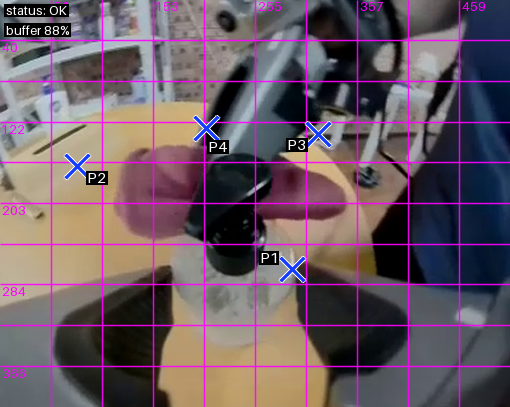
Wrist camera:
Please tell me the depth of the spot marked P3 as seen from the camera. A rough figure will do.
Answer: Roughly 70 inches
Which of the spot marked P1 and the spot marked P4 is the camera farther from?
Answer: The spot marked P4
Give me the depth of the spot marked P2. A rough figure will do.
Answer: Roughly 10 inches
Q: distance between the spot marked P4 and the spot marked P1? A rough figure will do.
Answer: Roughly 4 inches
